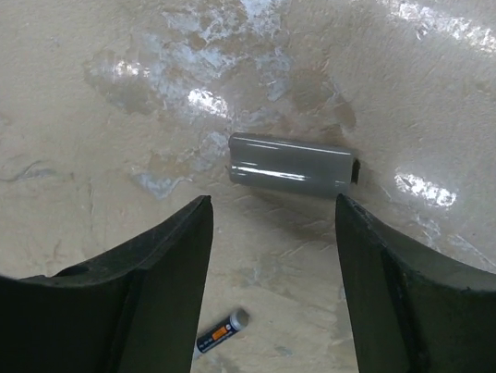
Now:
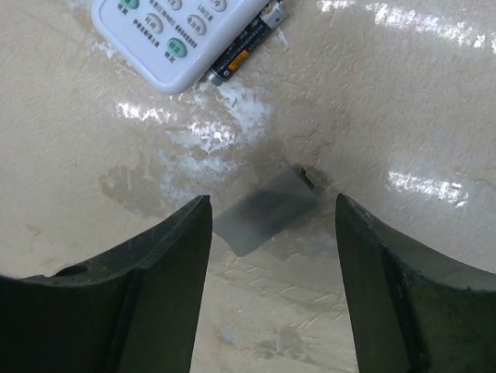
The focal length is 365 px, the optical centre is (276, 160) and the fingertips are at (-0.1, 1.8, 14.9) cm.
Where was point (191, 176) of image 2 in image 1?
[184, 68]
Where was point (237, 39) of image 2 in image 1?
out of view
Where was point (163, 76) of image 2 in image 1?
out of view
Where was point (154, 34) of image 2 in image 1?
out of view
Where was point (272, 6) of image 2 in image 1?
out of view
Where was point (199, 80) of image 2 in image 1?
out of view
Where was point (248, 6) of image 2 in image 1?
out of view
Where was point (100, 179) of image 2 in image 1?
[83, 64]
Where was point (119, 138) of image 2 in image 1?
[109, 16]
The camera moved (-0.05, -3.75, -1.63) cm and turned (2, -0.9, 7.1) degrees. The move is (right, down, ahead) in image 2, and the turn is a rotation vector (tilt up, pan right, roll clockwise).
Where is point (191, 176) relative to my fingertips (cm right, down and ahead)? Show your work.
In image 1: (184, 68)
Lens distortion: small
Without the rotation = (184, 68) rotated by (-2, 0.9, -7.1) degrees = (181, 93)
Shift in y = 93 − 176 = -83 px
Pixels from centre = 93 − 160 = -67 px
Depth = (focal length × move down − pixels from centre × move ahead) ÷ shift = (365 × (-3.75) − (-67) × (-1.63)) ÷ (-83) = (-1368.75 − 109.21) ÷ (-83) = -1477.96 ÷ (-83) = 17.8 cm
Right of the camera = (x − centre x) × depth ÷ focal length = (191 − 276) × 17.8 ÷ 365 = -4.1 cm
Down from the camera = (y − centre y) × depth ÷ focal length = (176 − 160) × 17.8 ÷ 365 = 0.8 cm
From the fingertips = (right, down, depth) − fingertips = (-4.1, 0.8, 17.8) − (-0.1, 1.8, 14.9) = (-4.0, -1.0, 2.9) cm
If I closed now, would that point be between the fingertips? no
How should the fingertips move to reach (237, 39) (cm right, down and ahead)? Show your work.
In image 1: out of view, so can't triangulate
Estimated depth ≈ 14.5 cm
Right of the camera = (x − centre x) × depth ÷ focal length = (237 − 276) × 14.5 ÷ 365 = -1.5 cm
Down from the camera = (y − centre y) × depth ÷ focal length = (39 − 160) × 14.5 ÷ 365 = -4.8 cm
From the fingertips = (right, down, depth) − fingertips = (-1.5, -4.8, 14.5) − (-0.1, 1.8, 14.9) = (-1.4, -6.6, -0.4) cm
If I closed now, would that point be between the fingertips? no
